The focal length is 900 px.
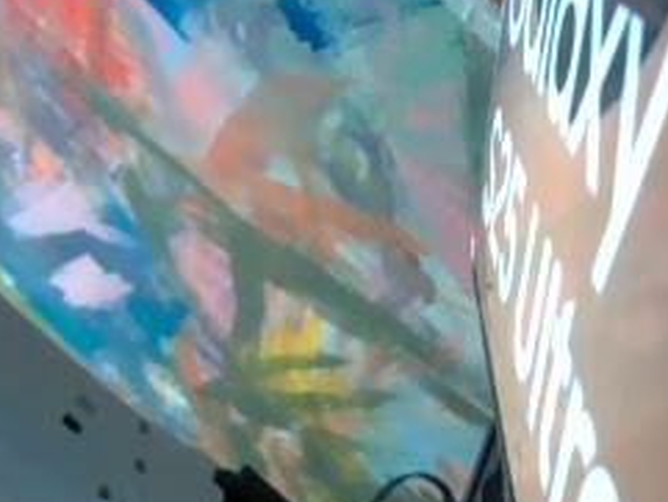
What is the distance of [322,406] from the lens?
1.335 m

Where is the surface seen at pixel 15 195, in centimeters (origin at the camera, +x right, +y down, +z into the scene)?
(-42.0, -7.1, 131.7)

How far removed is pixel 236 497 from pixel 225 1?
65.8 cm

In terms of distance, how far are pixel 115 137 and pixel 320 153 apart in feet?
0.913

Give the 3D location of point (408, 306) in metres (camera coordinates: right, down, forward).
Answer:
(0.094, 0.069, 1.110)

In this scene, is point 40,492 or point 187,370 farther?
point 187,370

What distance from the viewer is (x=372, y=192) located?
101.8 cm

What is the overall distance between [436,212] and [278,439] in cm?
60.3

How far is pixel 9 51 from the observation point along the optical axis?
113.5 cm

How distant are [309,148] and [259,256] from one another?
0.209 m

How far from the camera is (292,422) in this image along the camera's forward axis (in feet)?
4.595

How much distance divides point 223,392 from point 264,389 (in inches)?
3.39

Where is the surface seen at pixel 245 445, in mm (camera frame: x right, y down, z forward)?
(-140, 319, 1502)

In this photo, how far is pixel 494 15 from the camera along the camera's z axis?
31.73 inches

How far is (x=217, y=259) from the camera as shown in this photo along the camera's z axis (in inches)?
47.94

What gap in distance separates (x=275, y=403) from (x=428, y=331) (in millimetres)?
358

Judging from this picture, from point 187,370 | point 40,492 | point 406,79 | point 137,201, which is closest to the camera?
point 40,492

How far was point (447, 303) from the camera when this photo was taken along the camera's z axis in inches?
42.31

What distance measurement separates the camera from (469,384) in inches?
45.31

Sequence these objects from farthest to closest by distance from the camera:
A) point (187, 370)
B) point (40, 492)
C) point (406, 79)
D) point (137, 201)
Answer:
point (187, 370)
point (137, 201)
point (406, 79)
point (40, 492)

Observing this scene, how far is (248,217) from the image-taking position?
1.138 metres

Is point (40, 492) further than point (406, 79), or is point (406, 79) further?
point (406, 79)

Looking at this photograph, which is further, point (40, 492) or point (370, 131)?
point (370, 131)
